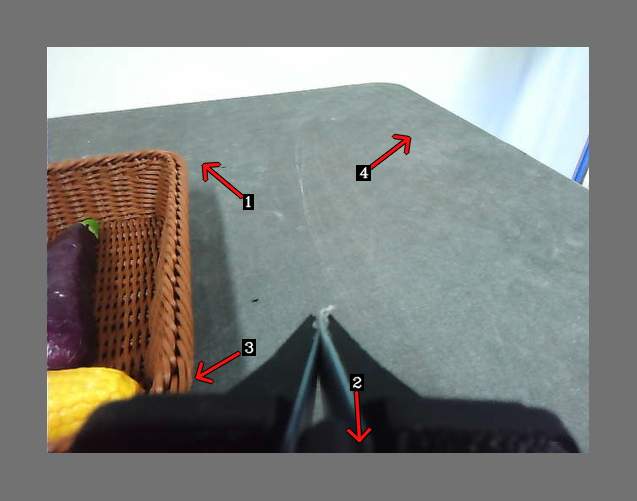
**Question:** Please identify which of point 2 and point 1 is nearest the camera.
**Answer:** point 2

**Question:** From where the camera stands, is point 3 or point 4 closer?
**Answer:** point 3

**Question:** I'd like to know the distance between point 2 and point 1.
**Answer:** 45.8 cm

